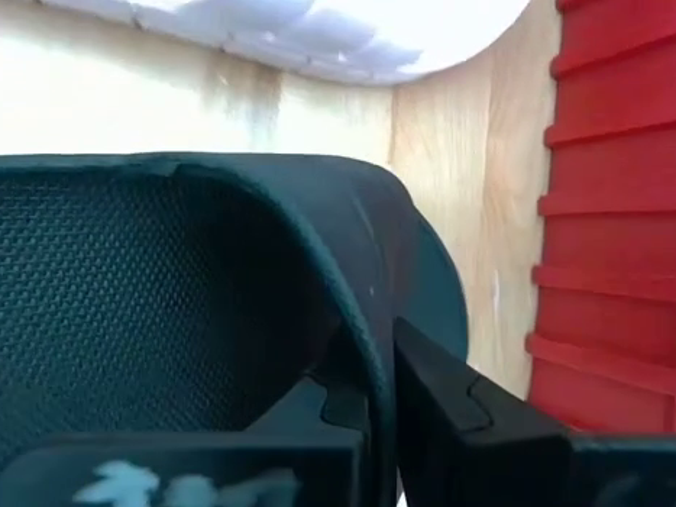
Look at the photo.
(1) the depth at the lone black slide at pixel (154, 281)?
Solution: About 4.5 inches from the camera.
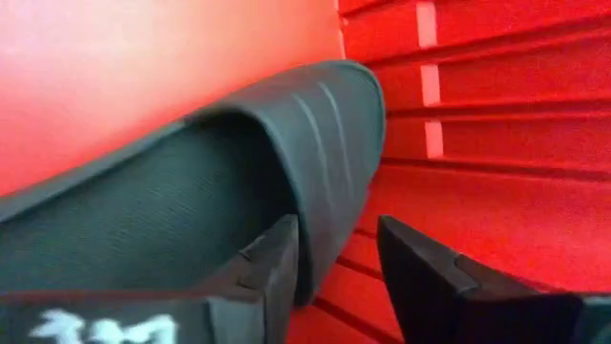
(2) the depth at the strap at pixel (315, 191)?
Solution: About 4.6 inches from the camera.
